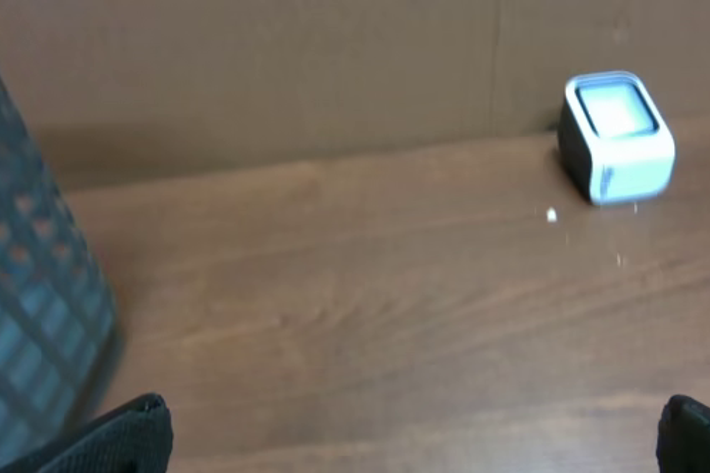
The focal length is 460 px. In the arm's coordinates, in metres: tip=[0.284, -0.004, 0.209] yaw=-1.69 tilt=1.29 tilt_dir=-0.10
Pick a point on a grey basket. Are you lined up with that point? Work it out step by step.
Grey basket: at (30, 298)
Going straight down, the gripper lands: below the picture
Gap right in the picture ≈ -0.235 m
Gap up in the picture ≈ 0.139 m
Picture right, in the arm's axes = (cos(yaw), sin(yaw)) = (cos(-1.69), sin(-1.69)) = (-0.119, -0.993)
Picture up, in the arm's axes = (-sin(yaw), cos(yaw)) = (0.993, -0.119)
Move = gap right × picture right + gap up × picture up = -0.235 × (-0.119, -0.993) + 0.139 × (0.993, -0.119) = (0.166, 0.217) m
New position = tip + move = (0.284, -0.004) + (0.166, 0.217) = (0.450, 0.213) m
Distance to move = √(0.166² + 0.217²) = 0.273 m
Lined up (within 0.02 m)? 0.273 ≥ 0.02, so no
